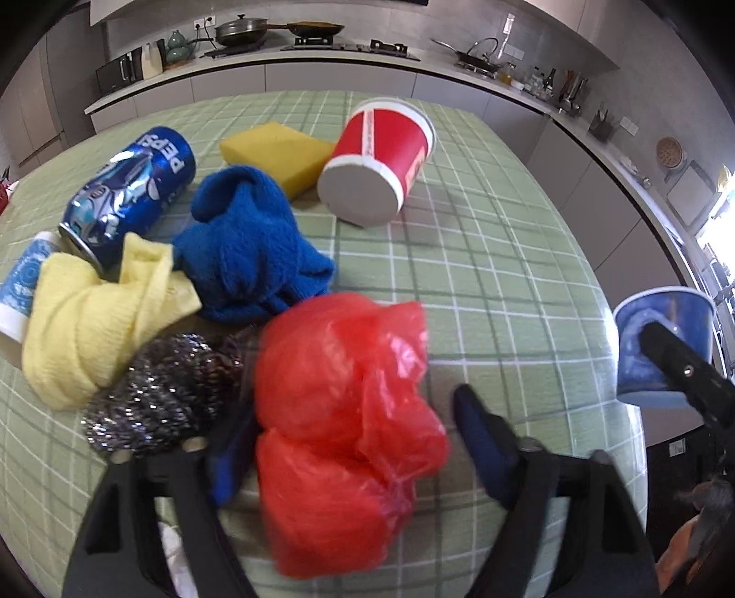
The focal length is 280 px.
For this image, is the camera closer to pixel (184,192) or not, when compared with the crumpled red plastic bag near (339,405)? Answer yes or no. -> No.
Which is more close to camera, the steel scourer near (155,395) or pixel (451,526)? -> steel scourer near (155,395)
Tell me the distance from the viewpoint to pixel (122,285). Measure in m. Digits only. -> 0.086
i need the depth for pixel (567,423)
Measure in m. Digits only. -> 0.124
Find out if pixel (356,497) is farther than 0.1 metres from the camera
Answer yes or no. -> No.
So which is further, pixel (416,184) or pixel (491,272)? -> pixel (416,184)
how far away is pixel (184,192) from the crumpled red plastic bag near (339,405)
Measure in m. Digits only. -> 0.218
